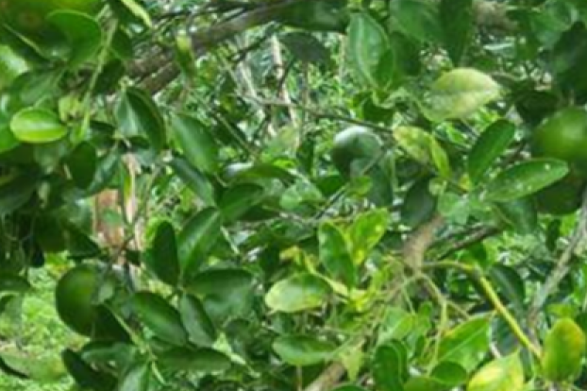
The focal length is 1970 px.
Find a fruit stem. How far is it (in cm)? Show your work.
Position in the image: (505, 314)
Opposite edges: (474, 271), (539, 359)
Apparent size = sqrt((539 - 474)**2 + (359 - 271)**2) = 109 px
True size ~ 6.2 cm
Depth = focal length * true size / apparent size = 1970 * 6.2 / 109 = 112.1 cm
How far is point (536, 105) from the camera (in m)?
1.241
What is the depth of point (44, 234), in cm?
124.5
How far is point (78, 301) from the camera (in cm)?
126.1
